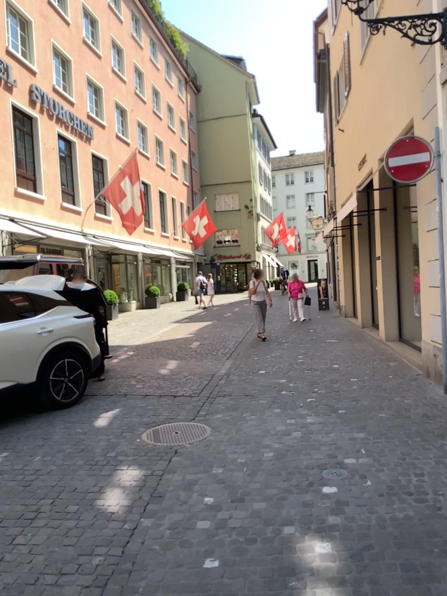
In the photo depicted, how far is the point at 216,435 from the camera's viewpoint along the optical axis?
190 inches

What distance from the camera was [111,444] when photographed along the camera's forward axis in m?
4.67

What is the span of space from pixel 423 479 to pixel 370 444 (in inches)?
30.0

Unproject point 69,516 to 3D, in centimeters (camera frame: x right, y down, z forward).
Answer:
(-104, 148, 331)

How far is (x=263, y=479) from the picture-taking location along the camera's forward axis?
12.3 feet

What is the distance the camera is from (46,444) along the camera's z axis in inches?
187

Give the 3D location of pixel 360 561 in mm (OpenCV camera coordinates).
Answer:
(723, 1403, 2607)

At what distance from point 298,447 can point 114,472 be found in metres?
1.59

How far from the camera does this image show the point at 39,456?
4469 mm

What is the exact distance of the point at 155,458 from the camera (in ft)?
14.1

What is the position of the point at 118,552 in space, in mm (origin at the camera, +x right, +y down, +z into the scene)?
(-618, 1493, 2877)

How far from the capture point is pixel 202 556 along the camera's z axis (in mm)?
2773

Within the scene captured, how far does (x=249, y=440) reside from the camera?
4.63 meters

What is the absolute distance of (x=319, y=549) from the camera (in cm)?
274
